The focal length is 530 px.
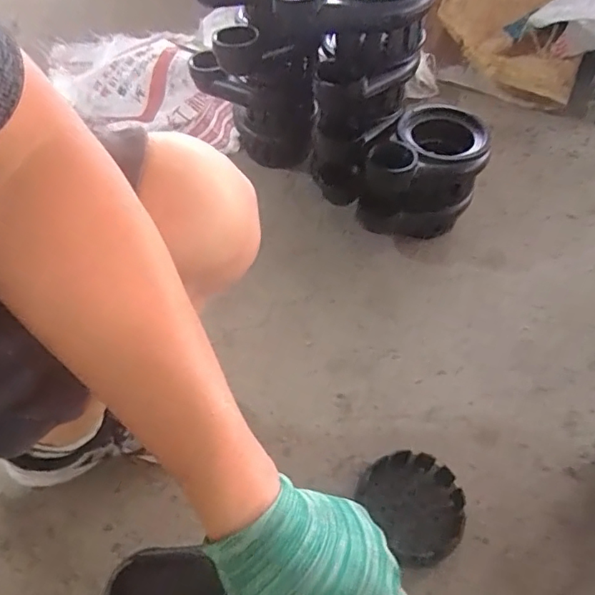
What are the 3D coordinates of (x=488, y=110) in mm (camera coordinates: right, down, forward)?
(399, -390, 1097)

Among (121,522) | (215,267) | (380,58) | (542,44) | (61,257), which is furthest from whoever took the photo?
(542,44)

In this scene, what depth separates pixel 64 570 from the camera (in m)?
0.63

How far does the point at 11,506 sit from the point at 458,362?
0.64 meters

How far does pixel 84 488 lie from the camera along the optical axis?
26.81 inches

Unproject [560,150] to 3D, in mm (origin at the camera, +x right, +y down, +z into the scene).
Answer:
(526, -294, 1052)

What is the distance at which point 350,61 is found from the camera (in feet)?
2.54

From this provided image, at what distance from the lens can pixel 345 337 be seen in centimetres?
81.4

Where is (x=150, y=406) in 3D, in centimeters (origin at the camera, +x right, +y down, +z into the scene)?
(-7.9, 5.9, 28.2)

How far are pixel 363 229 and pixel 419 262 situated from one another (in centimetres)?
11.1

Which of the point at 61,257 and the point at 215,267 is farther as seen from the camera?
the point at 215,267

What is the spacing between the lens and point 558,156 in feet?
3.42

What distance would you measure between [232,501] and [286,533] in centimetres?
3.5

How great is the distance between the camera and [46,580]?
62.5 cm

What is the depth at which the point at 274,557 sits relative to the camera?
0.28 m

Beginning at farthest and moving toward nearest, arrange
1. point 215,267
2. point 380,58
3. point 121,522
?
point 380,58 > point 121,522 > point 215,267

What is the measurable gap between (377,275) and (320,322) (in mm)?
130

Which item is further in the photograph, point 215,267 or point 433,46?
point 433,46

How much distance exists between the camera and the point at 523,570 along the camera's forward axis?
0.64 m

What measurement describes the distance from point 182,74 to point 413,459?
0.86 m

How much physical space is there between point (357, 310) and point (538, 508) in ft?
1.20

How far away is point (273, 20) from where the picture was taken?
733 millimetres

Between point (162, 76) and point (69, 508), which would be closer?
point (69, 508)
